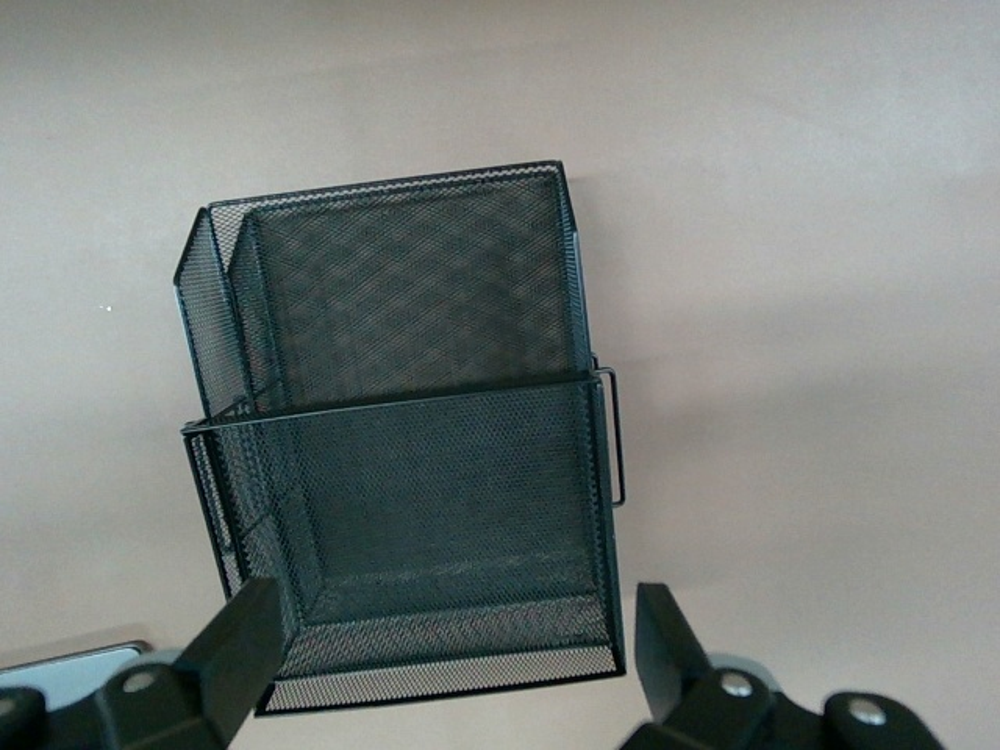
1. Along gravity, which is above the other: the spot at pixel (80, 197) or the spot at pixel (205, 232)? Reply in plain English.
The spot at pixel (205, 232) is higher.
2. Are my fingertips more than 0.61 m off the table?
no
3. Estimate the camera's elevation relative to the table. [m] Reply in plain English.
It's 0.494 m up.
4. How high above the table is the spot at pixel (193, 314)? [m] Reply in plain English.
Its height is 0.121 m.
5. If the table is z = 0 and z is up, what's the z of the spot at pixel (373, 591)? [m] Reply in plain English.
It's 0.018 m up.
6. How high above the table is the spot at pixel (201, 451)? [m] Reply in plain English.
Its height is 0.143 m.
